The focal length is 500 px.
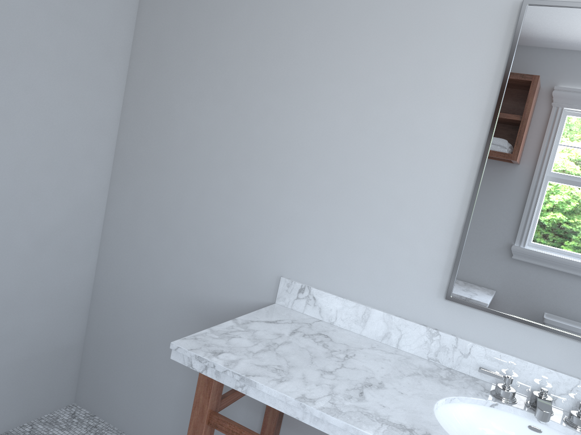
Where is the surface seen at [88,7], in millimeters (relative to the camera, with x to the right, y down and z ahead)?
(-831, -863, 2067)

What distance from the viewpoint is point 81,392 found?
2524 millimetres

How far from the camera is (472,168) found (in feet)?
5.42

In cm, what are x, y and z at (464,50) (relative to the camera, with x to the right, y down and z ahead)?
(57, -55, 166)

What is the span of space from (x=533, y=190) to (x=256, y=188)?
1.01m

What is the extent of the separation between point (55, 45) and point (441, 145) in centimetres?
153

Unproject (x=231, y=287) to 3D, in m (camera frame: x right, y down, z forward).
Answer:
(-0.24, 0.29, 2.10)

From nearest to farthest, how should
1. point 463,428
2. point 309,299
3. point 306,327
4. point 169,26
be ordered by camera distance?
point 463,428
point 306,327
point 309,299
point 169,26

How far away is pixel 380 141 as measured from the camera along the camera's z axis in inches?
70.6

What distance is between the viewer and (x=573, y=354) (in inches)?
60.5

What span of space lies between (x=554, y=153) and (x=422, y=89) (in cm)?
47

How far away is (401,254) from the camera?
5.80ft

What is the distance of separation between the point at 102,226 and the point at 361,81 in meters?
1.41

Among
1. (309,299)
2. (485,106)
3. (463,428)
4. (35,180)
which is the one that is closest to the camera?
(463,428)

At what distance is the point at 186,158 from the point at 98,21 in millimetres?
681

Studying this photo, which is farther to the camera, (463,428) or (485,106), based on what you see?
(485,106)

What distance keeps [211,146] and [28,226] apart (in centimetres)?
82

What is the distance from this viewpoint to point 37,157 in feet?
6.67

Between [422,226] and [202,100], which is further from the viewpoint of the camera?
[202,100]

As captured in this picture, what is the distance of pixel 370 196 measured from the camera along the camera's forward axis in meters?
1.81

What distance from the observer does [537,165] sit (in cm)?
154

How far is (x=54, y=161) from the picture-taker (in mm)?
2106

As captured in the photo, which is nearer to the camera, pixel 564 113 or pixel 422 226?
pixel 564 113
